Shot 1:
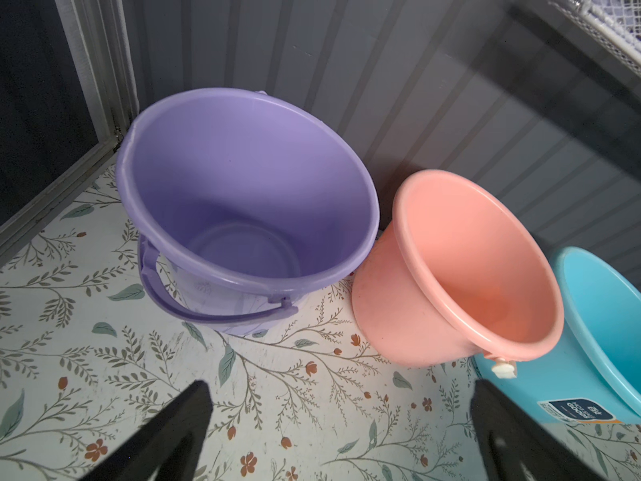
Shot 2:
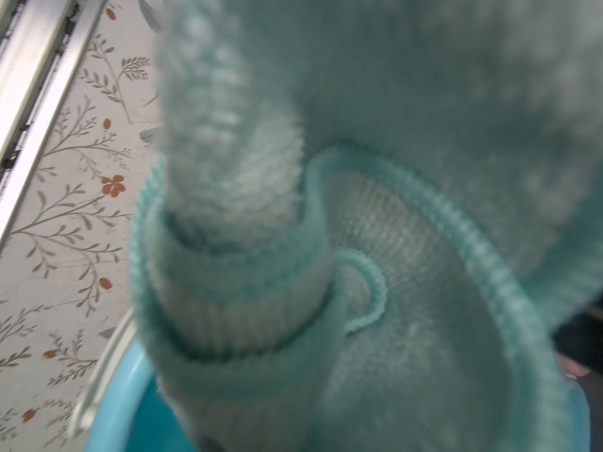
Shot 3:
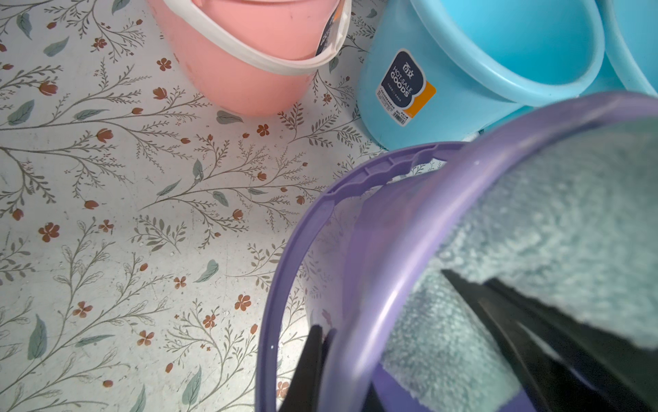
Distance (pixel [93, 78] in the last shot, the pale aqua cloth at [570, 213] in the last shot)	41.7 cm
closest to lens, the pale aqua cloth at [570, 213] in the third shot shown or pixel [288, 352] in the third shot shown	the pale aqua cloth at [570, 213] in the third shot shown
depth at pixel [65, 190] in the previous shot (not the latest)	19.8 cm
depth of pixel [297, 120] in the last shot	32.1 cm
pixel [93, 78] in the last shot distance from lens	26.7 cm
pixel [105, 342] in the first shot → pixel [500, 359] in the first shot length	37.3 cm
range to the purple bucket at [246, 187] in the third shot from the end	35.2 cm
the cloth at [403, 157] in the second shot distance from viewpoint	5.8 cm
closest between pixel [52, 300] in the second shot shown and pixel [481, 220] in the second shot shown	pixel [481, 220] in the second shot shown
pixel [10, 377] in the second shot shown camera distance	18.5 cm
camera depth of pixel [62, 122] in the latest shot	25.0 cm
